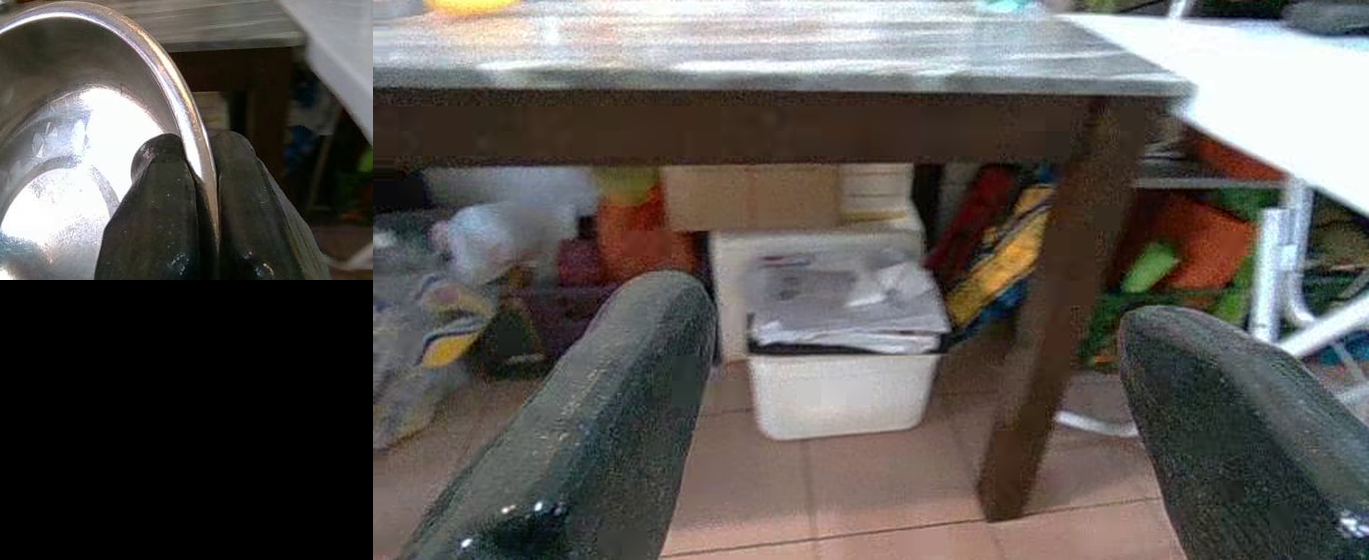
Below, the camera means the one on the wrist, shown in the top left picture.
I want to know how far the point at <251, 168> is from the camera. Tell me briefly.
The depth at the point at <251, 168> is 7.7 cm.

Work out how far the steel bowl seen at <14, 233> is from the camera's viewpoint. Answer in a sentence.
Along the camera's viewing axis, the steel bowl seen at <14, 233> is 15.5 cm out.

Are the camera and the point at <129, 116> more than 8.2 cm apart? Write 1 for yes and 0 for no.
1

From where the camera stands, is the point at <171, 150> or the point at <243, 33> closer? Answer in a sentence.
Between the point at <171, 150> and the point at <243, 33>, the lens is nearest to the point at <171, 150>.

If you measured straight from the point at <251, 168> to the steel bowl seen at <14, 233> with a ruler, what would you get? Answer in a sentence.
From the point at <251, 168> to the steel bowl seen at <14, 233> it is 12.2 cm.

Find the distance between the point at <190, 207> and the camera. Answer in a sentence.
The camera is separated from the point at <190, 207> by 6.6 cm.

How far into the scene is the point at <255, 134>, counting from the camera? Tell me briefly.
The depth of the point at <255, 134> is 64.3 cm.

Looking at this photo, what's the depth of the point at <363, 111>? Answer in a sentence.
Looking through the camera, the point at <363, 111> is about 36.5 cm away.

